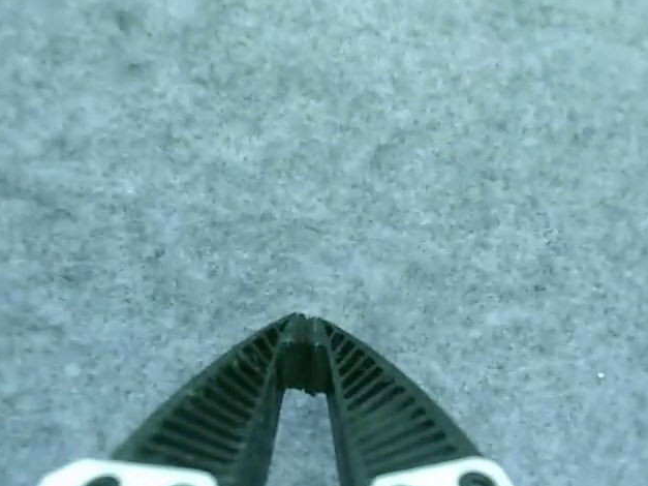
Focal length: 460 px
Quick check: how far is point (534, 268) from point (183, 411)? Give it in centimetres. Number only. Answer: 11
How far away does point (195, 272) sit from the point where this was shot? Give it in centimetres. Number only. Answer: 14
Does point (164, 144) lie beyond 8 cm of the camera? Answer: yes
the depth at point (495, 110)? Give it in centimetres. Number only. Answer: 15
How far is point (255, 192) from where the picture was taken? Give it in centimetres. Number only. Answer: 14
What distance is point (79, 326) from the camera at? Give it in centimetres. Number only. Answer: 13
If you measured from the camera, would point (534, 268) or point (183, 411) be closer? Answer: point (183, 411)
